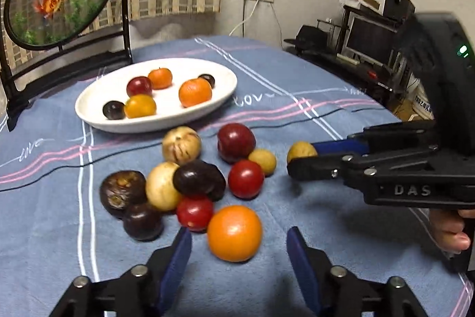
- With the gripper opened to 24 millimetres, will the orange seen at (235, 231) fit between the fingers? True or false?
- false
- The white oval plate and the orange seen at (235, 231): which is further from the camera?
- the white oval plate
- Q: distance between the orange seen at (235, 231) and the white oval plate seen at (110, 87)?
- 344 millimetres
